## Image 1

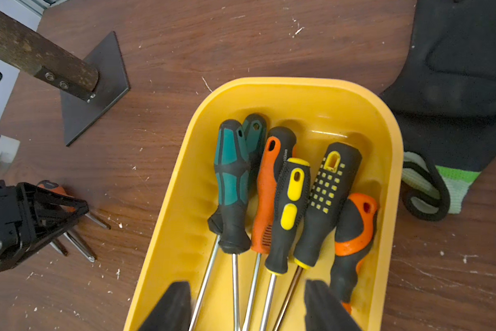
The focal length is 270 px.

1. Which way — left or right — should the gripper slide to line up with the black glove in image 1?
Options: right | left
right
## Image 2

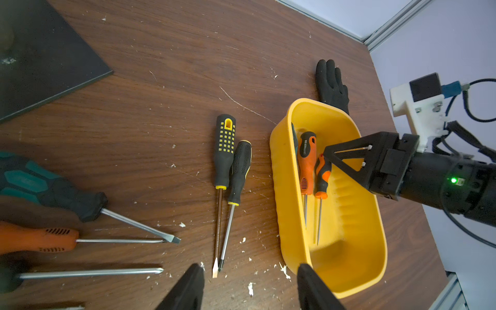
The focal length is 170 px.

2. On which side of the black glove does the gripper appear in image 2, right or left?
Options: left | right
left
